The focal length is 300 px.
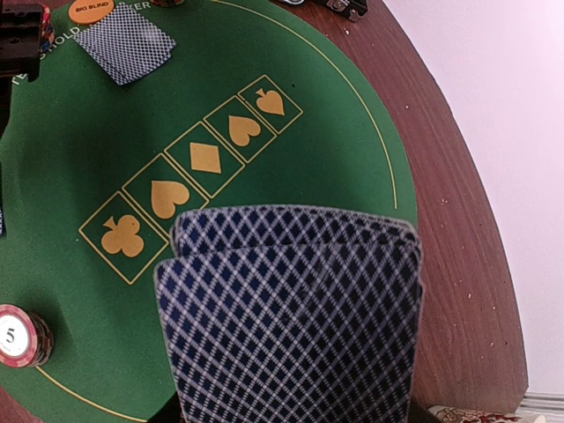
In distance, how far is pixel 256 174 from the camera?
251 mm

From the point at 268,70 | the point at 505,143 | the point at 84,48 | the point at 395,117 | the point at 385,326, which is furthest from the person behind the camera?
the point at 505,143

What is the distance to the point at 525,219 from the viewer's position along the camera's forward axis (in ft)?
1.28

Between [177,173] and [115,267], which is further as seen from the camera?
[177,173]

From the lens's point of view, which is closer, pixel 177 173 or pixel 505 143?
pixel 177 173

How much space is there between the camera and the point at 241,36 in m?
0.28

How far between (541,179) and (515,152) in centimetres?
6.2

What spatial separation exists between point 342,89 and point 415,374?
0.34m

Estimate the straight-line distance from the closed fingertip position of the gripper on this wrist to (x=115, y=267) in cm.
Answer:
15.3

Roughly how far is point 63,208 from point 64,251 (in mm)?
31

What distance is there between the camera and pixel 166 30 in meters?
0.25

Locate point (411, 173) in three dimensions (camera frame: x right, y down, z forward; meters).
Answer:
(0.153, -0.044, 0.344)

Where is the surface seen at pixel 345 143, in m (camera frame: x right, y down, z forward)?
(0.063, -0.069, 0.306)

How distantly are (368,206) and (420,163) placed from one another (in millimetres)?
126

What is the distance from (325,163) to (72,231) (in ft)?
0.75

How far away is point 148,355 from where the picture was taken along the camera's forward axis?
0.584 feet

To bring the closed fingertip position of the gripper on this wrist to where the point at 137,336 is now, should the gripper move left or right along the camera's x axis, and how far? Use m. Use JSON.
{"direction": "left", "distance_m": 0.105}

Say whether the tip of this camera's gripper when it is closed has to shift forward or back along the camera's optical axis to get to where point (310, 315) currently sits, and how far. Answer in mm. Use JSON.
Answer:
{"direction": "back", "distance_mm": 35}

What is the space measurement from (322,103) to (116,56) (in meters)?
0.21

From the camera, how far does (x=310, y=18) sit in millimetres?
347

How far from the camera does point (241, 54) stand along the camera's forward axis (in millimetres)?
278

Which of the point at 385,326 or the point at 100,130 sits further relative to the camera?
the point at 100,130

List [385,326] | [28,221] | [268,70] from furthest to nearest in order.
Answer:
1. [268,70]
2. [28,221]
3. [385,326]

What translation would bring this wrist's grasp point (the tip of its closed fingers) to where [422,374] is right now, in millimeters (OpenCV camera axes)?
(154, 135, 190)

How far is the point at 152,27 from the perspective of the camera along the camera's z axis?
0.23 m

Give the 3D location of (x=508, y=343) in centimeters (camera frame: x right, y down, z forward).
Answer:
(38.4, 23.2, 38.3)

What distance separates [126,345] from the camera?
17.3 centimetres
